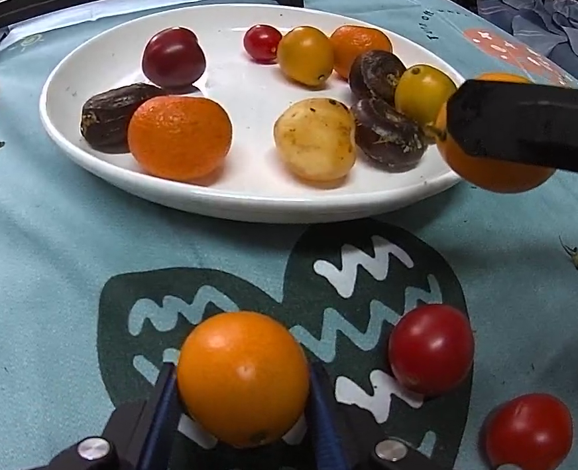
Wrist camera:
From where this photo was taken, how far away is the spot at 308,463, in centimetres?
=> 11.1
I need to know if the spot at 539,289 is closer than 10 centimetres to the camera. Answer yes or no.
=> no
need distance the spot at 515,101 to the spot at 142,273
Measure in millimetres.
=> 136
